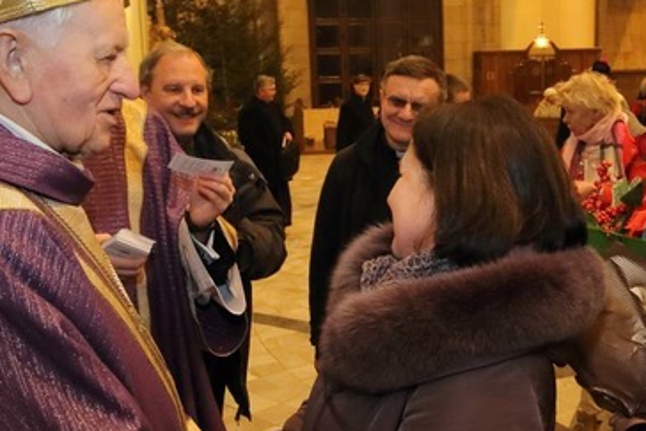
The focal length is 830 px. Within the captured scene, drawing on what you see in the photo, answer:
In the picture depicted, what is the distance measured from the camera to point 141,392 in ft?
4.16

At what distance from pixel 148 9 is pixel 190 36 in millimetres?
675

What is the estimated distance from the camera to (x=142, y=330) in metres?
1.38

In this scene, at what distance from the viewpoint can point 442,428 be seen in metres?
1.18

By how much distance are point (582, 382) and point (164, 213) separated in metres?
1.29

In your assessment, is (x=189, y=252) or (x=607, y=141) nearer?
(x=189, y=252)

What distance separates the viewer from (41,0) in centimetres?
127

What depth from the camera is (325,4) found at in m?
16.0

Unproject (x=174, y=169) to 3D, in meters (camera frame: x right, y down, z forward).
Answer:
(-0.38, -0.12, 2.24)

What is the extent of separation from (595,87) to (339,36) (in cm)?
1212

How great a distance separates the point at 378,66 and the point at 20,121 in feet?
50.2

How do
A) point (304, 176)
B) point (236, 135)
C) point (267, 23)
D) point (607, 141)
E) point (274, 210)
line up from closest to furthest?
1. point (274, 210)
2. point (607, 141)
3. point (236, 135)
4. point (304, 176)
5. point (267, 23)

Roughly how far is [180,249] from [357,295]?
3.83 ft

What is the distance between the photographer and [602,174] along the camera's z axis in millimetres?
2292

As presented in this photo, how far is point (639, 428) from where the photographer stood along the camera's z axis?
1376 mm

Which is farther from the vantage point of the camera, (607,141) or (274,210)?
(607,141)

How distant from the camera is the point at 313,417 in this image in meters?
1.44

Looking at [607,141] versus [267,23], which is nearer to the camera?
[607,141]

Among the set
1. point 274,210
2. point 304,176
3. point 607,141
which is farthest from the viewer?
point 304,176

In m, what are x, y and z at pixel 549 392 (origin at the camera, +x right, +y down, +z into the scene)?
(0.35, 0.28, 1.27)

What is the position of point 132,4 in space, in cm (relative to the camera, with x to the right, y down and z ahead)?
(-204, -229, 925)

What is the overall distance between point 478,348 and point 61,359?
1.85ft

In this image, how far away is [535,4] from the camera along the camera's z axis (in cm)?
1603
